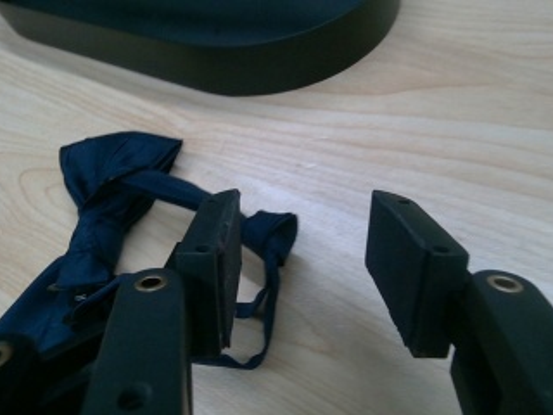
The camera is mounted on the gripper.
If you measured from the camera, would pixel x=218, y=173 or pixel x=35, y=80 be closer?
pixel x=218, y=173
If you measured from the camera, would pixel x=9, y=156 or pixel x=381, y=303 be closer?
pixel x=381, y=303
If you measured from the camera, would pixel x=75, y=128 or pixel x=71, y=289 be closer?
pixel x=71, y=289
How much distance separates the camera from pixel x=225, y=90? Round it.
7 inches
